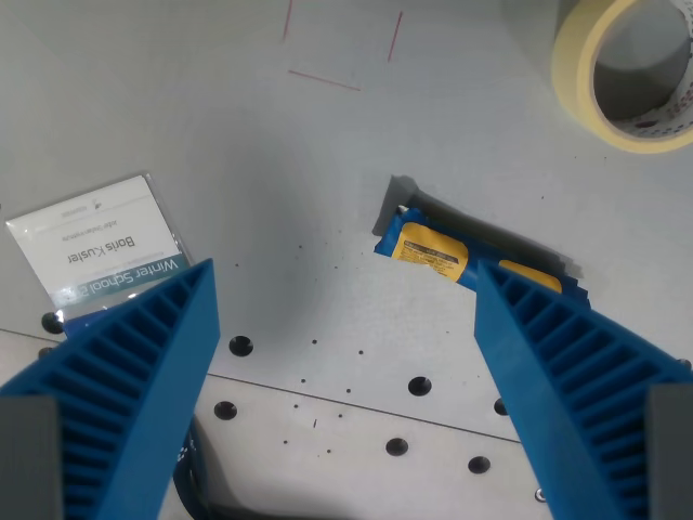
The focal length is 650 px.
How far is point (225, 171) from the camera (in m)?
0.434
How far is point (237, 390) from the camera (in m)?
0.508
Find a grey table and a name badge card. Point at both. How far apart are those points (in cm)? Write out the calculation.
Grey table: at (326, 163), depth ≈ 43.2 cm
Name badge card: at (96, 235), depth ≈ 45.3 cm
Offset in the image plane ≈ 16.5 cm
Depth offset = 45.3 − 43.2 = 2.1 cm
Straight-line distance = √(offset in the image plane² + depth offset²) = √(16.5² + 2.1²) = 16.6 cm
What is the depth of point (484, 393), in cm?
51.0
